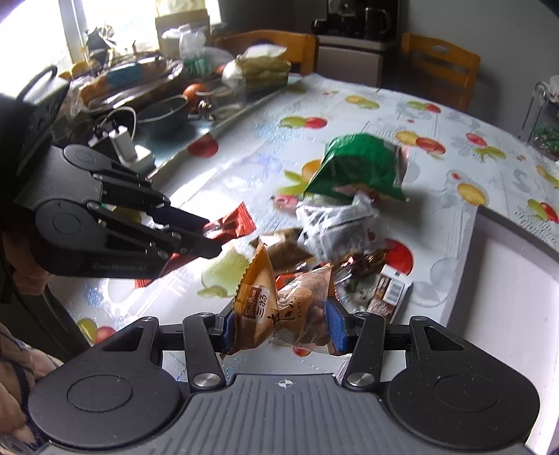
3D distance between pixel 470,305 and the tan nut bag @ 280,312 (millimetres)	226
the tan nut bag @ 280,312 distance from lens (millimetres)	117
depth gap pixel 147,291 vs pixel 470,305 (millimetres)	45
spatial distance pixel 126,158 to pixel 315,209 (millimetres)	360
farther item, pixel 393,93 vs pixel 186,186	pixel 393,93
pixel 315,209 vs pixel 126,158 nearer	pixel 315,209
lens-to-pixel 198,71 distance (millimetres)	590
distance from pixel 198,71 to pixel 147,291 (millimetres)	627
